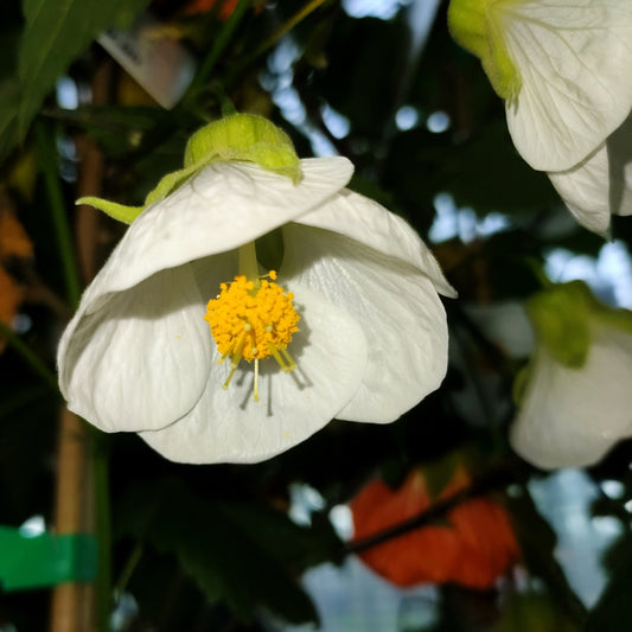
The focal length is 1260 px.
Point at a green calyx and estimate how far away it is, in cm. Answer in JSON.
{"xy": [217, 149], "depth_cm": 19.0}
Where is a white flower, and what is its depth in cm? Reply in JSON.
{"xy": [332, 293], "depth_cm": 21.5}
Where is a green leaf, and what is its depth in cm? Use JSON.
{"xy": [224, 548], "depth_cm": 27.6}
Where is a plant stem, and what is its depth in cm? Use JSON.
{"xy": [57, 212], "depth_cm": 24.0}
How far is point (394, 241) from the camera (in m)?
0.18
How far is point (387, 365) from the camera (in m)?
0.21
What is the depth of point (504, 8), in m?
0.20
